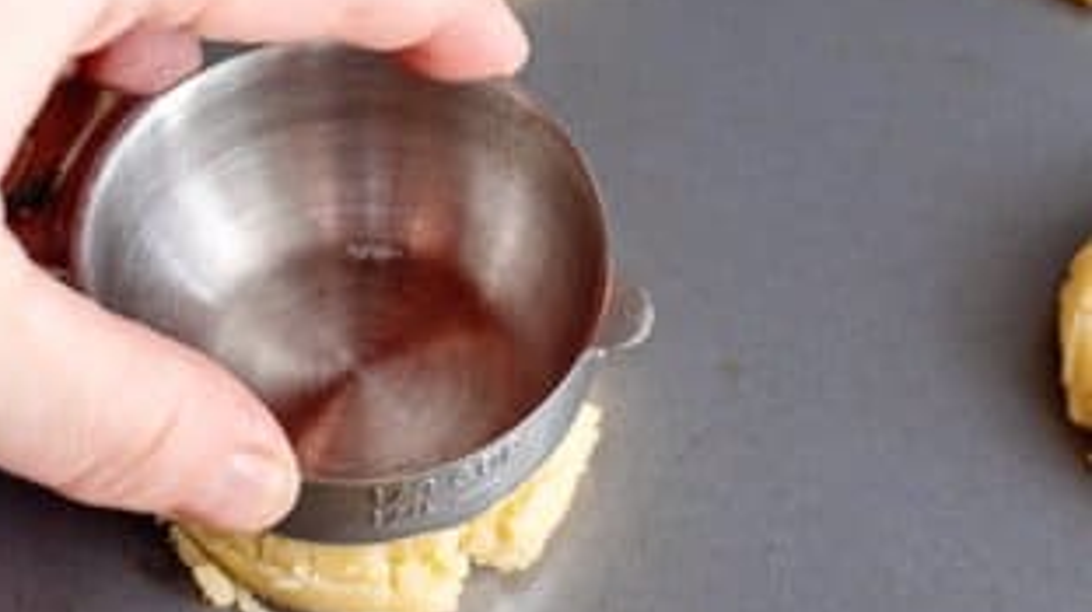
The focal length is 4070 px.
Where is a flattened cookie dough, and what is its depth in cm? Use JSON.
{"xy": [390, 564], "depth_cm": 54.1}
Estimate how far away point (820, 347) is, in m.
0.572
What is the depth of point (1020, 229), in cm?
58.3
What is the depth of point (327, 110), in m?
0.567
